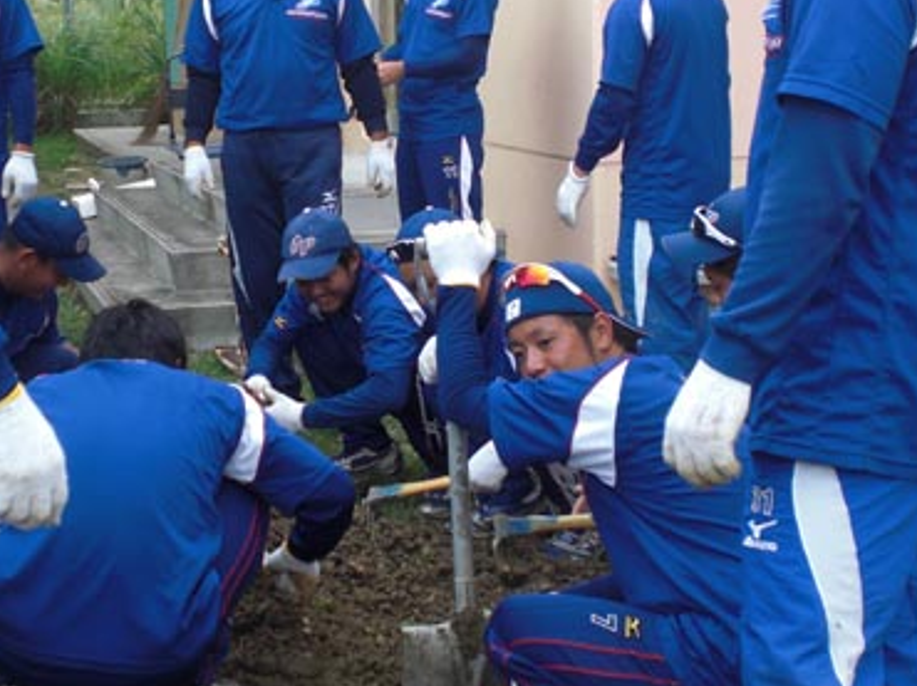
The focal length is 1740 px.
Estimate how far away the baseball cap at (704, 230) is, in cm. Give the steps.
Opposite edges: (661, 251), (746, 201)
Physical span parallel to the image plane ~ 23.0 cm
Span in pixels = sqrt((746 - 661)**2 + (251 - 201)**2) = 99 px
Distance from the camera = focal length * physical span / span in pixels = 1740 * 23.0 / 99 = 404.2 cm
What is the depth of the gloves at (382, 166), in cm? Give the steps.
Opposite edges: (380, 139), (380, 194)
Physical span parallel to the image plane ~ 16.7 cm
Span in pixels = 194 - 139 = 55 px
Distance from the camera = focal length * physical span / span in pixels = 1740 * 16.7 / 55 = 528.3 cm
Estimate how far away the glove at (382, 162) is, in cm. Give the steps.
Opposite edges: (381, 139), (381, 193)
Physical span parallel to the image plane ~ 16.5 cm
Span in pixels = 193 - 139 = 54 px
Distance from the camera = focal length * physical span / span in pixels = 1740 * 16.5 / 54 = 531.7 cm
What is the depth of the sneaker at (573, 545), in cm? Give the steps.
Opposite edges: (543, 548), (601, 544)
Physical span parallel to the image plane ~ 14.4 cm
Span in pixels = sqrt((601 - 543)**2 + (548 - 544)**2) = 58 px
Distance from the camera = focal length * physical span / span in pixels = 1740 * 14.4 / 58 = 432.0 cm
